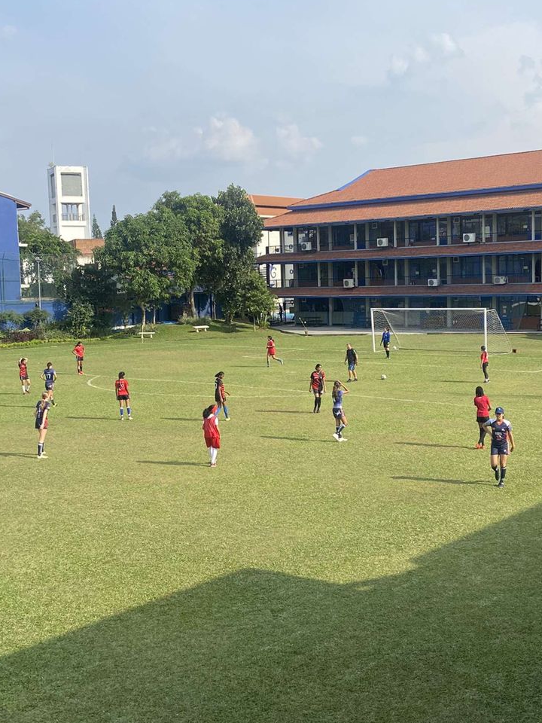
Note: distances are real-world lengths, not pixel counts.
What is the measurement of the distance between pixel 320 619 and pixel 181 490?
7937mm

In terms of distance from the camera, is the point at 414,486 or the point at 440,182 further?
the point at 440,182

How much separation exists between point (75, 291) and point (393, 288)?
30373mm

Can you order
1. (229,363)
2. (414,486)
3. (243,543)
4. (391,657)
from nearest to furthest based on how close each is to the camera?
(391,657) → (243,543) → (414,486) → (229,363)

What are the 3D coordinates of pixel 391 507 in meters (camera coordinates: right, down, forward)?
(2.62, 3.18, 17.46)

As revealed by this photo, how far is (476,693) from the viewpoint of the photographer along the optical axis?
9.57 meters

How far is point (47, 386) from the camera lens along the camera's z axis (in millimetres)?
32266

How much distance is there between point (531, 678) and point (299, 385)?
2793 centimetres

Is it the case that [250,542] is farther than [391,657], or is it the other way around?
[250,542]

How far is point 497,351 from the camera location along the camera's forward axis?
52.0m

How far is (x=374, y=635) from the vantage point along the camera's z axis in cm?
1133

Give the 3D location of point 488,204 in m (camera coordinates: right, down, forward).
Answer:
(19.63, -14.13, 71.98)

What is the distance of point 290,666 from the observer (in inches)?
412

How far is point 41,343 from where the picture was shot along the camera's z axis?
67664 millimetres

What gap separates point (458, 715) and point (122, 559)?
737 cm

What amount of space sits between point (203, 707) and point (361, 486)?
10.3 meters

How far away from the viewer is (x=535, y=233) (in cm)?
7197

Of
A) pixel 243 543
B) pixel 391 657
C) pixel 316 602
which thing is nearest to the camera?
pixel 391 657

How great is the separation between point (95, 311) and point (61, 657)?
6717cm

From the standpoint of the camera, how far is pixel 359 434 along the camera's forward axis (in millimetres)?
25523

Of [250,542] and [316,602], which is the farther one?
[250,542]

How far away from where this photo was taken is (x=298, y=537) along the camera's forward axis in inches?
615

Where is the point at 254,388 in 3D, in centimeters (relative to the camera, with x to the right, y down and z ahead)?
(-79, 124, 3709)
